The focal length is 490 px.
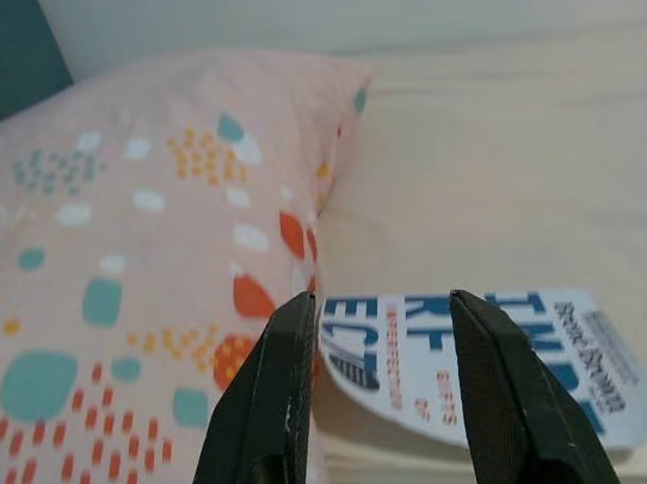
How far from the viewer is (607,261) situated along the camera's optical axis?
15.24 inches

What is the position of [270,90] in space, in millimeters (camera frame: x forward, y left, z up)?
(423, 46, 133)

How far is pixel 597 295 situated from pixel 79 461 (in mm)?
348

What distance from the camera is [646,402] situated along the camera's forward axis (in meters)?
0.266

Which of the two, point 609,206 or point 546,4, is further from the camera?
point 546,4

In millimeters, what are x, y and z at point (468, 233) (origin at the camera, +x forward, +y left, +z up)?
(437, -132, 8)

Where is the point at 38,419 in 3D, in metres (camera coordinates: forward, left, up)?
(0.196, 0.115, -0.072)

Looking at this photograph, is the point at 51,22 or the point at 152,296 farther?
the point at 51,22

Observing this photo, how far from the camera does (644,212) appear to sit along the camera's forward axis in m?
0.437

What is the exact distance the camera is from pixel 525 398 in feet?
0.243

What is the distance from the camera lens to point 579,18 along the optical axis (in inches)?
34.93

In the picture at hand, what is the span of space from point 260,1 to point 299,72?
45.9 cm

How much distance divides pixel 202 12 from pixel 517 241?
703 millimetres

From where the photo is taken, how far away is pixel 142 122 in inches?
13.70

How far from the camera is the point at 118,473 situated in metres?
0.188

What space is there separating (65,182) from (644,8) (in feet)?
3.404

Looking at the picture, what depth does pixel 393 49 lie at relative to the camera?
2.944 ft

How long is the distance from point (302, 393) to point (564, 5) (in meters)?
1.017

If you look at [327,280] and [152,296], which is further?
[327,280]

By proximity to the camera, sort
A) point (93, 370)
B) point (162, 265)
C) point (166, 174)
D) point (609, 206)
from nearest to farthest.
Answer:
point (93, 370) < point (162, 265) < point (166, 174) < point (609, 206)

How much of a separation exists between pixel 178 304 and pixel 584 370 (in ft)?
0.792

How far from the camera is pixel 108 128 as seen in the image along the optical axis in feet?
1.124

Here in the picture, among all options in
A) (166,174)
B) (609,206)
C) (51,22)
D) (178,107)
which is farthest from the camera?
(51,22)
